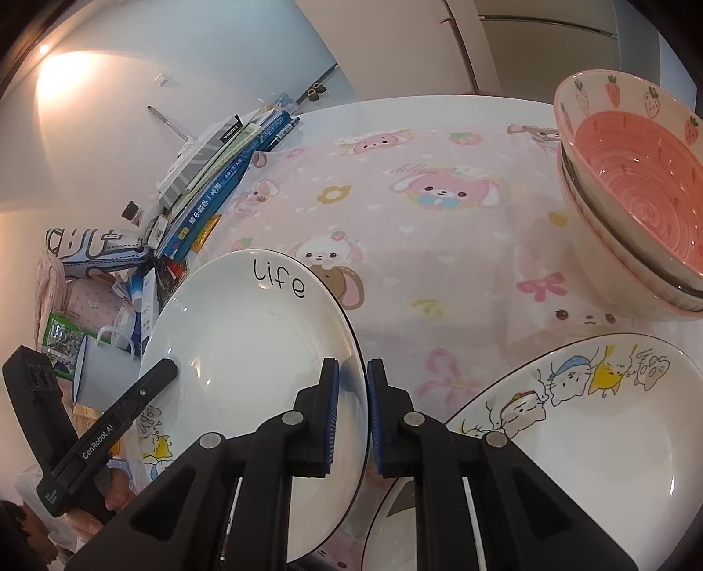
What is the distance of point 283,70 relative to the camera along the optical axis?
211.9 centimetres

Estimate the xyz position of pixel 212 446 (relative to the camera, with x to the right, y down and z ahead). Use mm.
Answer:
(-41, 45, 64)

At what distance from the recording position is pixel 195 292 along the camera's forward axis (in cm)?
19.2

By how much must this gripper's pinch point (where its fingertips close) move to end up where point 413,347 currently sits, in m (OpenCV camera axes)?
(0.034, -0.007, 0.020)

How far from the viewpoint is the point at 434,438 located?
2.72 inches

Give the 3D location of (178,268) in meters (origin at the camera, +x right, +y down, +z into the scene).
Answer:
(-0.242, -0.039, 0.321)

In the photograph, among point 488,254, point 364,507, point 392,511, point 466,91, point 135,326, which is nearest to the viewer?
point 392,511

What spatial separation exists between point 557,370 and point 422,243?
118 mm

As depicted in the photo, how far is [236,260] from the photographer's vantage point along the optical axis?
7.02 inches

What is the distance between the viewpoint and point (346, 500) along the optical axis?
0.094 m

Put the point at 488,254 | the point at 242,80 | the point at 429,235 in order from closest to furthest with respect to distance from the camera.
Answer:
the point at 488,254 → the point at 429,235 → the point at 242,80

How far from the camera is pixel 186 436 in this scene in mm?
165

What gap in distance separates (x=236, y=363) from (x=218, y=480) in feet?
0.432

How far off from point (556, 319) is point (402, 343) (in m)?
0.092

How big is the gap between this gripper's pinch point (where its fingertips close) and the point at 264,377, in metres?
0.071

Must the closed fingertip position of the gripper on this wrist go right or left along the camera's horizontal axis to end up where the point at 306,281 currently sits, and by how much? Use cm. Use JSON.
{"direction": "left", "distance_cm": 2.7}

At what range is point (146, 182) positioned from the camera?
1494mm

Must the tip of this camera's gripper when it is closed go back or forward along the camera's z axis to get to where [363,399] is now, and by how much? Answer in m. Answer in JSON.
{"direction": "back", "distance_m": 0.022}

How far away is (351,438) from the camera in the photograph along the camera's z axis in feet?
0.369

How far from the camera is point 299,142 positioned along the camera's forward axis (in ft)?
1.085

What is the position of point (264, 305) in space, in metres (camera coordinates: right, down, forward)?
(-0.059, 0.007, 0.177)

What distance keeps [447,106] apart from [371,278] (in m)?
0.230

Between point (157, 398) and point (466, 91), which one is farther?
point (466, 91)

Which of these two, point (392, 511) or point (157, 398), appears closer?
point (392, 511)

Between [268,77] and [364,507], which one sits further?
[268,77]

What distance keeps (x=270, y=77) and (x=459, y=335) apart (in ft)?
10.299

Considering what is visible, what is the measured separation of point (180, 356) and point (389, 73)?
5.659 feet
